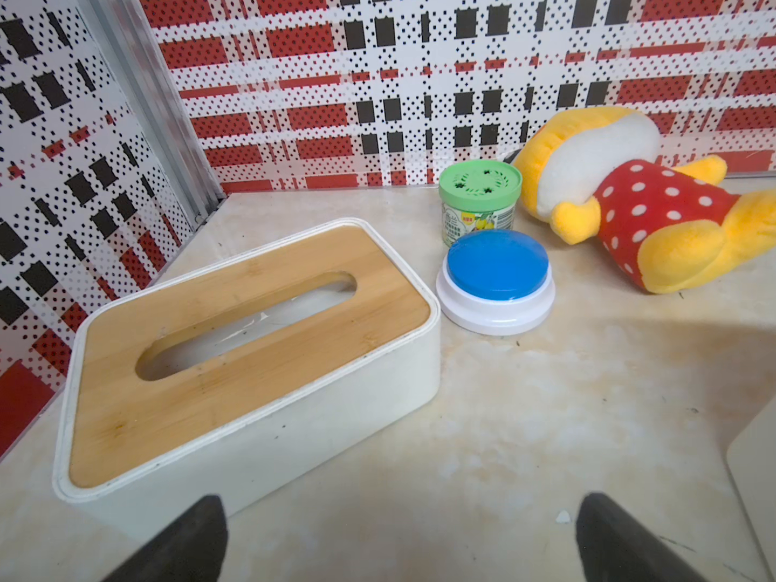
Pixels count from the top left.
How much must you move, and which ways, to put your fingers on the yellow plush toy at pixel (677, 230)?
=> Right 0.17 meters, up 0.03 meters and forward 0.16 meters
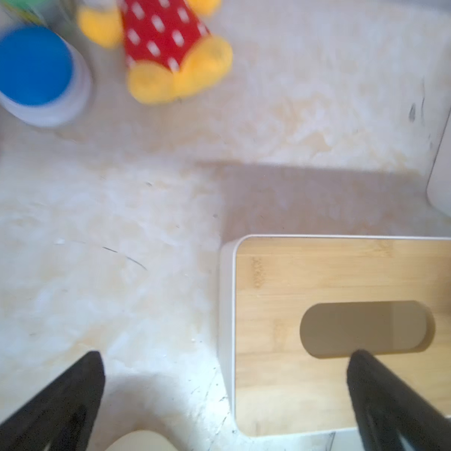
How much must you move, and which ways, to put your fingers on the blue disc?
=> Left 0.18 meters, up 0.11 meters and forward 0.21 meters
